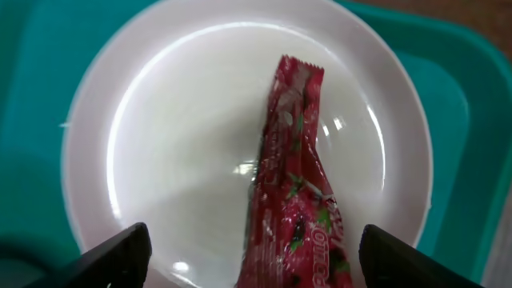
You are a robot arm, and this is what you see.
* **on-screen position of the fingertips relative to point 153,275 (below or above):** above
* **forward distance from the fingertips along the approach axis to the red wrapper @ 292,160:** 36 millimeters
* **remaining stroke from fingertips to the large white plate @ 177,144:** 66 millimeters
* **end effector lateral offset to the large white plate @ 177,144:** 45 millimeters left
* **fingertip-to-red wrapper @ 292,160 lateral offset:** 18 millimeters right
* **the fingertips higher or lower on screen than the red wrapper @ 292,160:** lower
